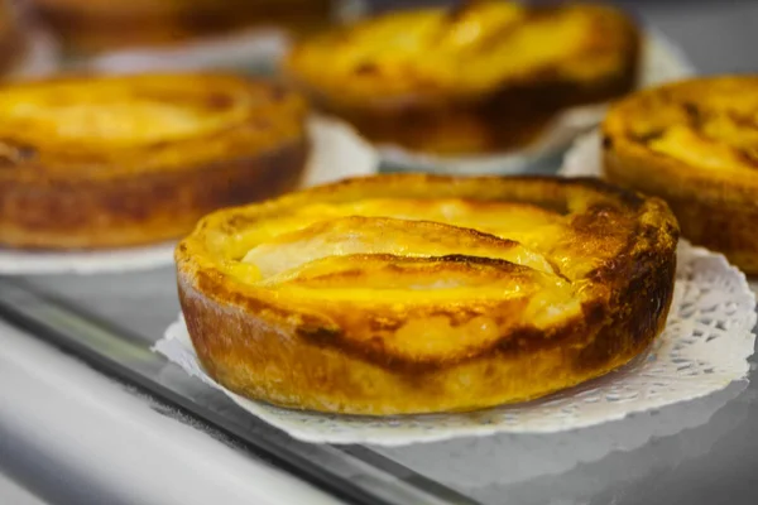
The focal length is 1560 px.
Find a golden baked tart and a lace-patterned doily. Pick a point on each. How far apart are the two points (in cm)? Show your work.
Golden baked tart: pixel (426, 292), depth ~ 35.2 cm
Lace-patterned doily: pixel (631, 389), depth ~ 35.3 cm
Offset across the image ~ 5.1 cm
Depth offset = 35.3 - 35.2 = 0.1 cm
Straight-line distance = sqrt(offset across the image**2 + depth offset**2) = sqrt(5.1**2 + 0.1**2) = 5.1 cm
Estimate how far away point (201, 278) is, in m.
0.37
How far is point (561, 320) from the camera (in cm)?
34.6
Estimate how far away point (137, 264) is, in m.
0.46
